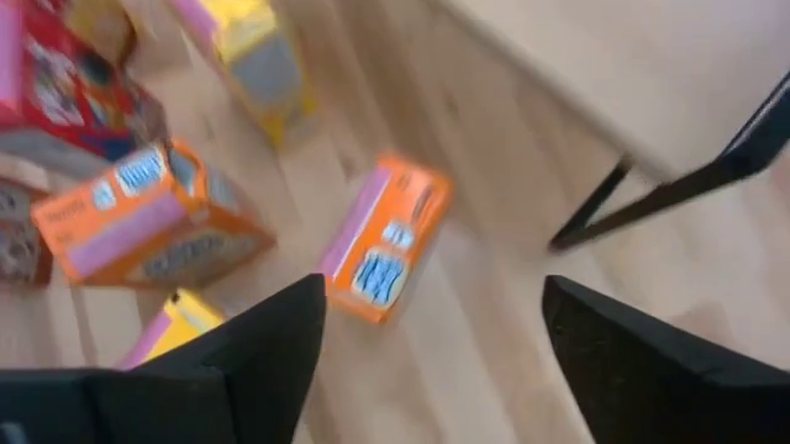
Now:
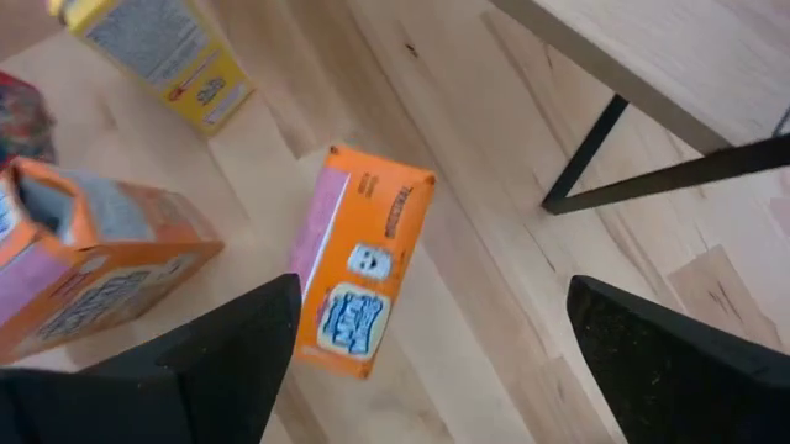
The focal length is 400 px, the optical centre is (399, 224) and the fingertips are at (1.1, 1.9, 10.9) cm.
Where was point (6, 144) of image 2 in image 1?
[138, 140]
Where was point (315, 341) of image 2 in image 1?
[349, 287]
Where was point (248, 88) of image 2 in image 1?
[320, 121]
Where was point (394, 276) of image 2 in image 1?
[415, 250]
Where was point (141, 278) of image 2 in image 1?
[217, 247]
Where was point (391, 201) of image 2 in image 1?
[419, 195]
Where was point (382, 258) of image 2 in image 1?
[407, 234]
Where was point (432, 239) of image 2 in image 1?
[452, 265]
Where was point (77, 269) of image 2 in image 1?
[190, 216]
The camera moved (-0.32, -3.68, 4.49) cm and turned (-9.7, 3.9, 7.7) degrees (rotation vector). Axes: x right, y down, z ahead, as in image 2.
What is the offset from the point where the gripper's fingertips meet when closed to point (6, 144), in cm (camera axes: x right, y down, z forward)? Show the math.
In image 1: (138, 140)
Lens distortion: small
With the camera's turn undone = (138, 140) rotated by (9.7, -3.9, -7.7) degrees = (69, 102)
Disparity in x = 69 - 6 = 63 px
Pixels from centre = 69 - 399 = -330 px
Depth = (focal length · move right - pixels from centre · move ahead) / disparity = (400 · (-0.32) - (-330) · 4.49) / 63 = (-128 - (-1481.7)) / 63 = 1353.7 / 63 = 21.5 cm
Right of the camera ≈ -21.3 cm
Down from the camera ≈ -4.3 cm
From the fingertips = (right, down, depth) - fingertips = (-21.3, -4.3, 21.5) - (1.1, 1.9, 10.9) = (-22.4, -6.2, 10.6) cm
Between the fingers? no
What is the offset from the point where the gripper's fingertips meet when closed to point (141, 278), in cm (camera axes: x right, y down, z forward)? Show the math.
In image 1: (217, 247)
Lens distortion: small
With the camera's turn undone = (217, 247) rotated by (9.7, -3.9, -7.7) degrees = (184, 206)
Disparity in y = 206 - 278 = -72 px
Pixels from centre = 206 - 224 = -18 px
Depth = (focal length · move down - pixels from centre · move ahead) / disparity = (400 · (-3.68) - (-18) · 4.49) / (-72) = (-1472 - (-80.82)) / (-72) = -1391.18 / (-72) = 19.3 cm
Right of the camera ≈ -12.6 cm
Down from the camera ≈ 2.6 cm
From the fingertips = (right, down, depth) - fingertips = (-12.6, 2.6, 19.3) - (1.1, 1.9, 10.9) = (-13.7, 0.7, 8.4) cm
Between the fingers? no
